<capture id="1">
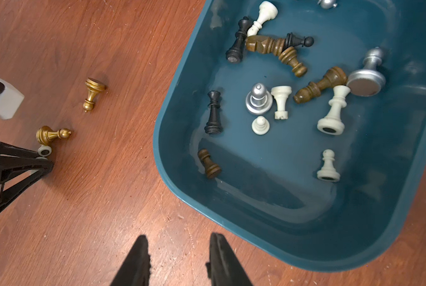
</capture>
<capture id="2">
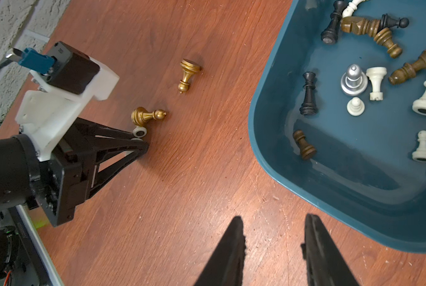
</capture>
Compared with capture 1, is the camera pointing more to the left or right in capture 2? left
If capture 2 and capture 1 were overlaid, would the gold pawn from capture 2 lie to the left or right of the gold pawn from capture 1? right
